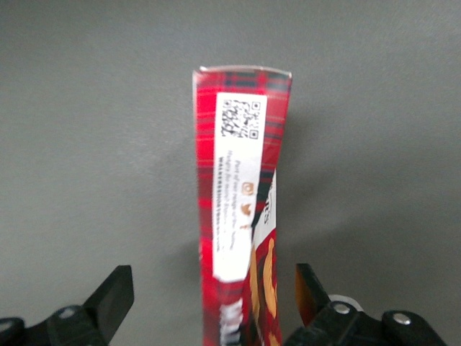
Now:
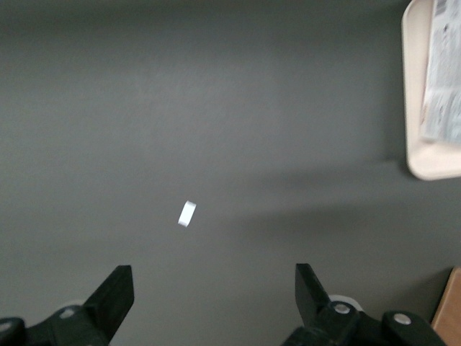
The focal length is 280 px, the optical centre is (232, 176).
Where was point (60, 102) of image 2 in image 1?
out of view
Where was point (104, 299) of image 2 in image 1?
on the gripper
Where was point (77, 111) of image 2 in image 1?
[3, 139]
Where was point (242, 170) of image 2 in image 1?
[357, 160]
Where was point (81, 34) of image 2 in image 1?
out of view
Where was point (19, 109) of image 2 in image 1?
out of view
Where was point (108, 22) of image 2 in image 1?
out of view
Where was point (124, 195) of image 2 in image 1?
hidden
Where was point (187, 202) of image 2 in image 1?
hidden
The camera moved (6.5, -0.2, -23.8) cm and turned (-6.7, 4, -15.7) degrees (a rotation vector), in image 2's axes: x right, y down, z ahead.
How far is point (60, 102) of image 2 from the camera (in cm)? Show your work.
In image 1: out of view, so can't triangulate
Depth by eye ≈ 44.2 cm
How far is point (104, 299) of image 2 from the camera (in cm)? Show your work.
In image 1: it moves with the camera, so can't triangulate
Depth by eye ≈ 11.6 cm
